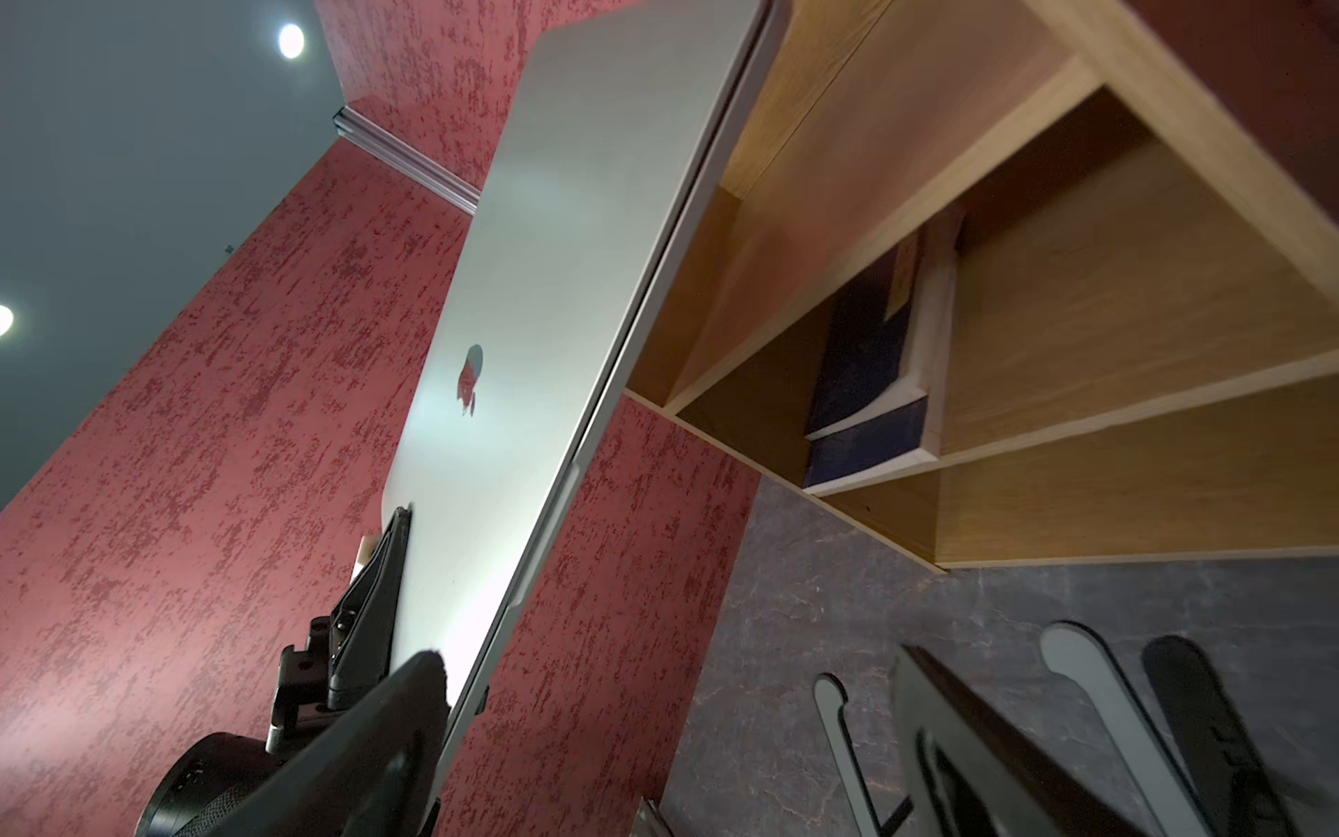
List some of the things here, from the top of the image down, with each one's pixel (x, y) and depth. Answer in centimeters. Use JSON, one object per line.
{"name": "grey plastic handle", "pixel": [1070, 650], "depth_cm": 24.0}
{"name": "grey plastic handle", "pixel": [830, 697], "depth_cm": 36.6}

